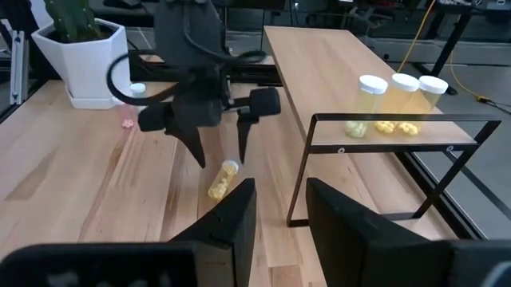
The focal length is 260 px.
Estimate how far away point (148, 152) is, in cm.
43.5
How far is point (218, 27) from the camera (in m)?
0.243
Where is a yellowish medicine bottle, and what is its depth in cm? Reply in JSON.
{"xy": [403, 86], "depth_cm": 24.8}
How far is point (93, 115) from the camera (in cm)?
49.8
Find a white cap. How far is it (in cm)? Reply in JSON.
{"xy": [373, 84], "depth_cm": 24.1}
